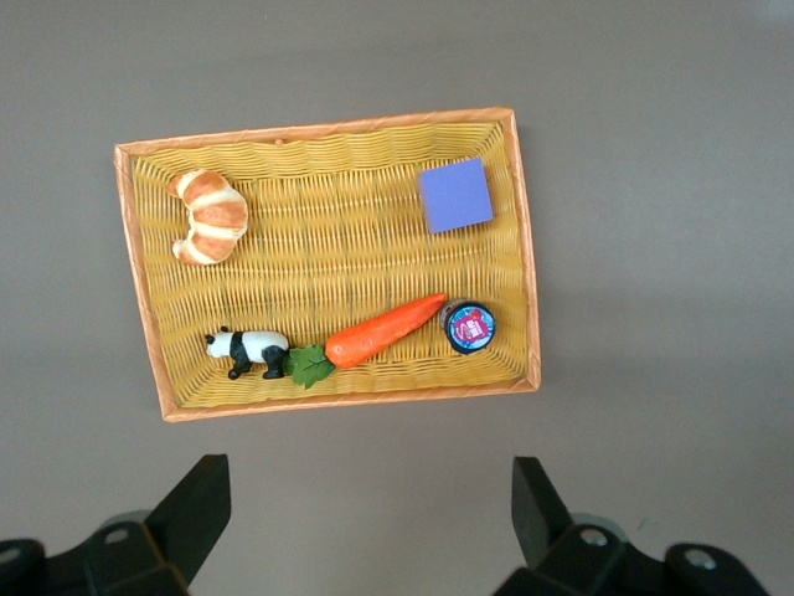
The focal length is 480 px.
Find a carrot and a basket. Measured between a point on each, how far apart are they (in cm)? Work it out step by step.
Carrot: at (354, 344), depth: about 51.0 cm
Basket: at (338, 247), depth: about 53.4 cm
Offset in the image plane: about 10.7 cm
Depth offset = 53.4 - 51.0 = 2.4 cm
Straight-line distance = sqrt(offset in the image plane^2 + depth offset^2) = sqrt(10.7^2 + 2.4^2) = 11.0 cm
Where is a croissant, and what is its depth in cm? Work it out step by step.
Position in the image: (216, 205)
Edge pixels: (205, 171), (213, 264)
Apparent size = sqrt((213 - 205)^2 + (264 - 171)^2) = 93 px
Real size: about 9.5 cm
Distance from the camera = focal length * real size / apparent size = 480 * 9.5 / 93 = 49.0 cm
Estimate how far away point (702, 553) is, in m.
0.096
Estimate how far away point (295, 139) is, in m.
0.473
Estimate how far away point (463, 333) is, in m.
0.459
